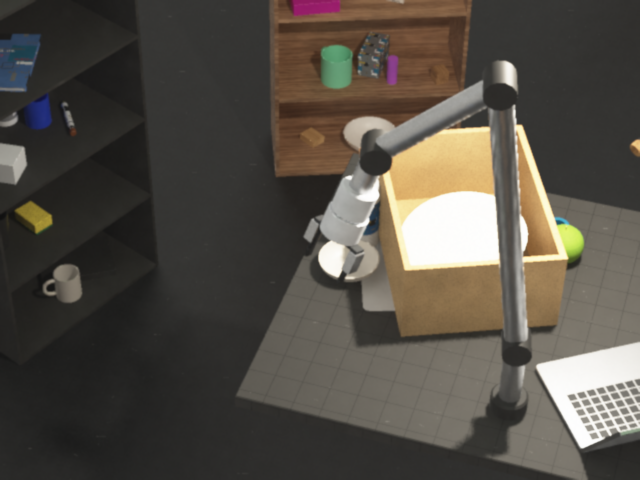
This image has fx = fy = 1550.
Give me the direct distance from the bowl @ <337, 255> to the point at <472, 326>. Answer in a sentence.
The distance of the bowl @ <337, 255> from the point at <472, 326> is about 32 centimeters.
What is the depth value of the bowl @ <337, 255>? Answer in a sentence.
The depth of the bowl @ <337, 255> is 307 centimeters.
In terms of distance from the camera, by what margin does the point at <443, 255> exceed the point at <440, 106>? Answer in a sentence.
Seen from the camera, the point at <443, 255> lies further off than the point at <440, 106> by about 63 centimeters.
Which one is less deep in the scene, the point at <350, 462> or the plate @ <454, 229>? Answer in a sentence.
When the point at <350, 462> and the plate @ <454, 229> are compared by distance to the camera, the closer is the plate @ <454, 229>.
